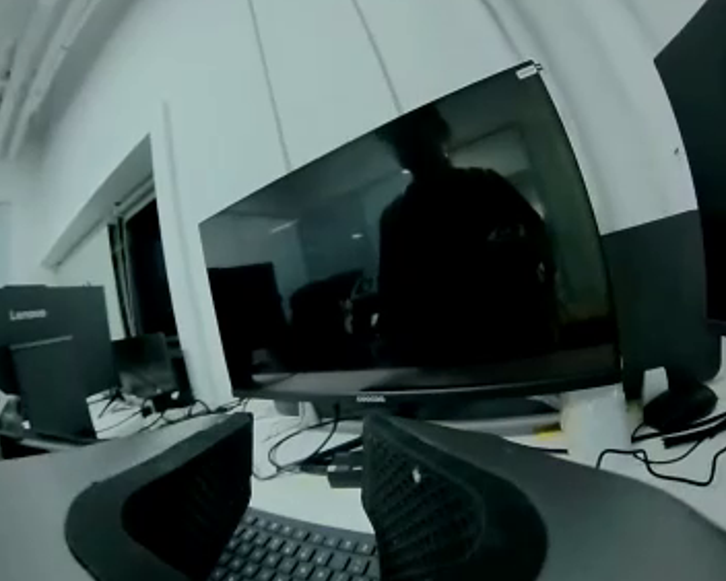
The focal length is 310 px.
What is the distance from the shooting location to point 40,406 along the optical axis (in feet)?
1.438

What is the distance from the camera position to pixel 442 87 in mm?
558

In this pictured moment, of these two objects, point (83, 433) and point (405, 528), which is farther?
point (83, 433)

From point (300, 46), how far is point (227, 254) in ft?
1.962

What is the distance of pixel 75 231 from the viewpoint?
4.904 feet

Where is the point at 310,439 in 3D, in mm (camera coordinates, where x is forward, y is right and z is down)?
(559, -91, 285)

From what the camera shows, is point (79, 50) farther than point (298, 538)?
Yes

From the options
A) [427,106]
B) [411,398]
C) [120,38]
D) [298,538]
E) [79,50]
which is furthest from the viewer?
[79,50]

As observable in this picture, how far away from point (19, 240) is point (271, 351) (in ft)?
9.702

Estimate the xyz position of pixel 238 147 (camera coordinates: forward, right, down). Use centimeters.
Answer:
(77.8, -34.5, -41.0)

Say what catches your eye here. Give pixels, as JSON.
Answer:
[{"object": "keyboard", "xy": [291, 577]}]

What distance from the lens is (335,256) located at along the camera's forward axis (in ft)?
1.427

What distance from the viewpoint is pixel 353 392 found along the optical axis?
1.479 feet

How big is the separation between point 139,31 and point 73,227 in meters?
1.301

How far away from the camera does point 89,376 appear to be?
0.663 metres

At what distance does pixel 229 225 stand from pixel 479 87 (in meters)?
0.448

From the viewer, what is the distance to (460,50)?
20.88 inches

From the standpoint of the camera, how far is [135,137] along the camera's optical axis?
0.972 metres
